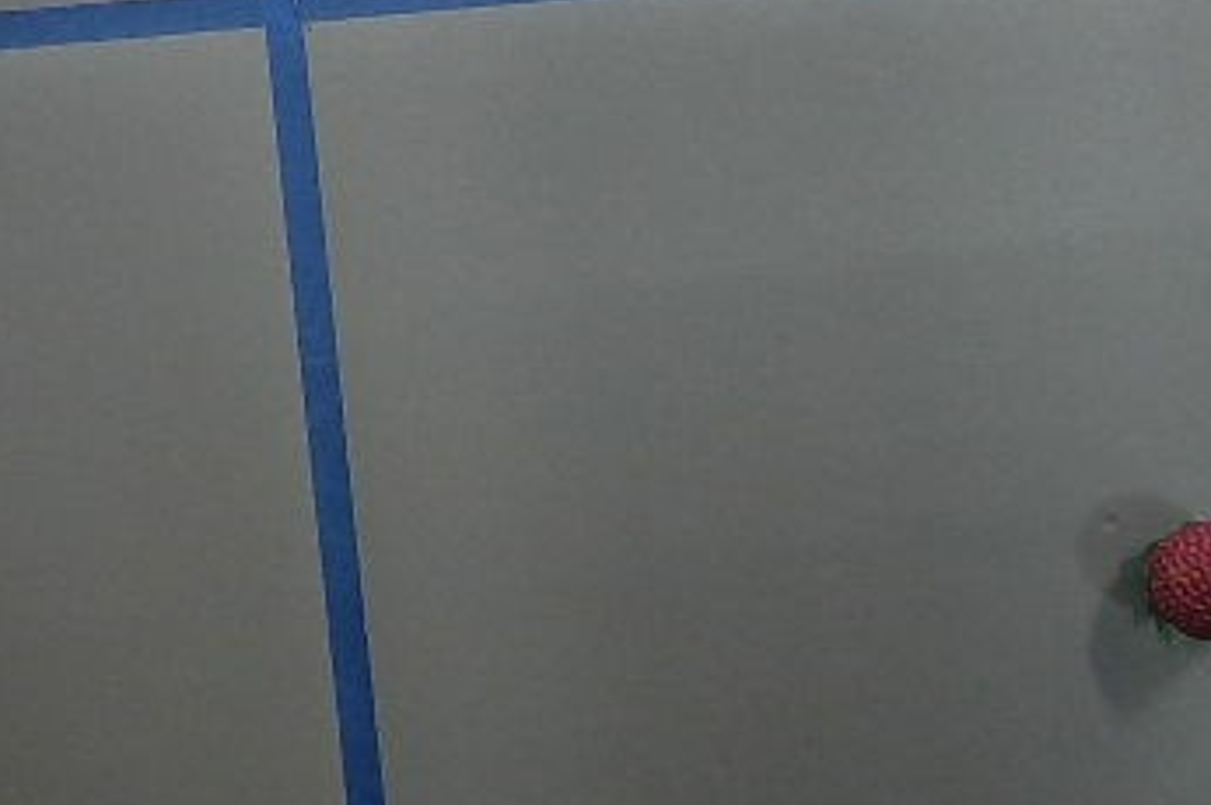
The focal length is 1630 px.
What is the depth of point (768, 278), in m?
0.43
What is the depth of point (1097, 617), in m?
0.44
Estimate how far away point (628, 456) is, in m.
0.43
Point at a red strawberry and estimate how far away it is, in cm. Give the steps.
Pixel: (1209, 579)
Edges: (1209, 523), (1209, 638)
Apparent size = 638 - 523 = 115 px
Physical size ≈ 2.9 cm
Distance from the camera = focal length * physical size / apparent size = 1630 * 2.9 / 115 = 41.1 cm
